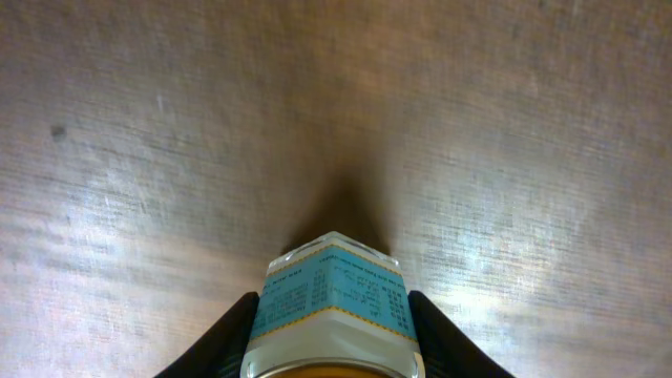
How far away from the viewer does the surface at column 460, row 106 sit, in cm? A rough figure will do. The camera is 8 cm from the surface at column 460, row 106.
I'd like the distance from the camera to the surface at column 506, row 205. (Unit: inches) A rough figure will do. I'd say 4 in.
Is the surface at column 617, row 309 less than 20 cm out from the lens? yes
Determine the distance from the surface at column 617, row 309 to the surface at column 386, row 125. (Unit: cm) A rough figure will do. Close to 11 cm.
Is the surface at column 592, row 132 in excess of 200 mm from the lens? no
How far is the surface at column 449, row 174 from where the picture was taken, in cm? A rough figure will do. It's roughly 9 cm from the lens.
